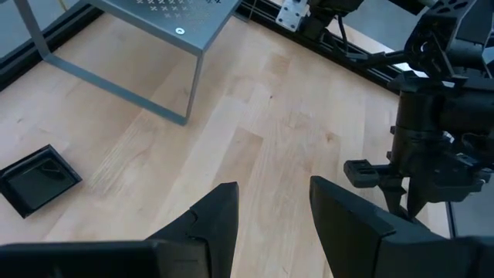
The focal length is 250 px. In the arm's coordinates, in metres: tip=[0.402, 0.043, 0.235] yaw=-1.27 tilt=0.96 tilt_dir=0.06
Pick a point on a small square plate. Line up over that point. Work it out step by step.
Small square plate: at (40, 177)
Spot straight below the gripper: (194, 259)
Error right in the image ≈ -0.186 m
Error up in the image ≈ 0.075 m
Image right, in the arm's axes = (cos(yaw), sin(yaw)) = (cos(-1.27), sin(-1.27)) = (0.296, -0.955)
Image up, in the arm's axes = (-sin(yaw), cos(yaw)) = (0.955, 0.296)
Move = error right × image right + error up × image up = -0.186 × (0.296, -0.955) + 0.075 × (0.955, 0.296) = (0.017, 0.200) m
Target = tip + move = (0.402, 0.043) + (0.017, 0.200) = (0.419, 0.243) m
Length of the move = √(0.017² + 0.200²) = 0.201 m
Lined up before moving (within 0.02 m)? 0.201 ≥ 0.02, so no
